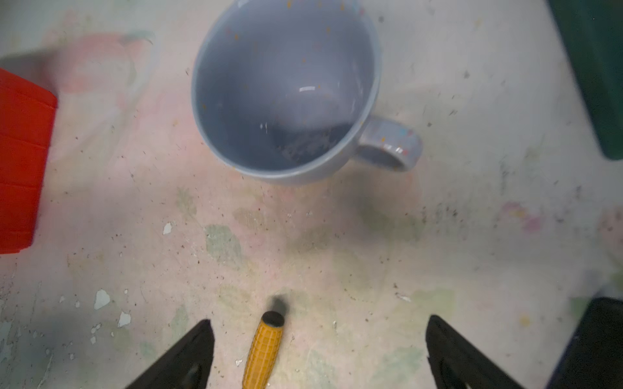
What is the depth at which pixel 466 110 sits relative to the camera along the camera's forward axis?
177 millimetres

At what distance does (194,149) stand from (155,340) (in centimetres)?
17.7

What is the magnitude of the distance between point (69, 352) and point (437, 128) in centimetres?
41.3

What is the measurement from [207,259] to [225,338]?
0.067 m

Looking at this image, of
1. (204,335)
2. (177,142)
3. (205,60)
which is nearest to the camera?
(204,335)

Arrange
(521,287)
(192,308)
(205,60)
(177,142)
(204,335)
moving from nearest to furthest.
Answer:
(204,335) → (205,60) → (521,287) → (192,308) → (177,142)

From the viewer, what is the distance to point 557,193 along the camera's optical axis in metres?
0.157

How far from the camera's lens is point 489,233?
16.3 centimetres

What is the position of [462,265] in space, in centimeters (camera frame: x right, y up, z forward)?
(11.0, -4.5, 16.4)

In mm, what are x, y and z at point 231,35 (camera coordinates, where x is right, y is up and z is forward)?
(-51, 93, 130)

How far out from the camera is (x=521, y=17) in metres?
0.177

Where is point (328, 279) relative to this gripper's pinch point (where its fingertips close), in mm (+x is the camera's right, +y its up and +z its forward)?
(12, -11, 88)

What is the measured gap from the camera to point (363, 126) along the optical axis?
11.3 centimetres

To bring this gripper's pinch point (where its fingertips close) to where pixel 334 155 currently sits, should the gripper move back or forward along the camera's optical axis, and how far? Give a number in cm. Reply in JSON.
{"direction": "forward", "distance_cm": 1.8}

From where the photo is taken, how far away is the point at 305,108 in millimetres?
189

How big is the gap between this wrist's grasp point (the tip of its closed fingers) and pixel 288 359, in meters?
0.115

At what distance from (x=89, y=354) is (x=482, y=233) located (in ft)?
1.249

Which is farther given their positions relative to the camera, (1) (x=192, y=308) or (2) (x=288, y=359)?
(1) (x=192, y=308)

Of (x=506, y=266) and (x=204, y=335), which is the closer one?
(x=204, y=335)

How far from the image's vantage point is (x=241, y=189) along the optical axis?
20.9 cm

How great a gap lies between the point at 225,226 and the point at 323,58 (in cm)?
15.9

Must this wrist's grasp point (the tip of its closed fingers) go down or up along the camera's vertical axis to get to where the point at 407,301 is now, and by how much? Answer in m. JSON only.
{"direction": "down", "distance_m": 0.021}

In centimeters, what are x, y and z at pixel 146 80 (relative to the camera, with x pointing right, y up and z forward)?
(-19.6, 13.2, 25.3)

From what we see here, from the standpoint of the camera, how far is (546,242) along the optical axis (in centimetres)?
15.5

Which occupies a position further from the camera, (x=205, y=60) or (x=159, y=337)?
(x=159, y=337)

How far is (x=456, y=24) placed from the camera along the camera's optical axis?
0.187 metres

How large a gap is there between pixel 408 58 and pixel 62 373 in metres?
0.447
